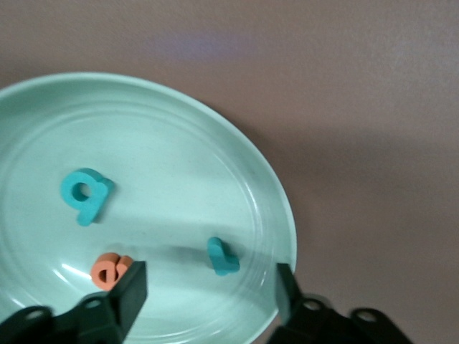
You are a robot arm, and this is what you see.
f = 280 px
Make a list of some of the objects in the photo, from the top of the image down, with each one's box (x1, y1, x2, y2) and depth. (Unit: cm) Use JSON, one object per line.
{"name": "light green plate", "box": [0, 73, 296, 344], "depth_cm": 17.1}
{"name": "teal letter toy", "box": [61, 168, 114, 226], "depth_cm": 15.9}

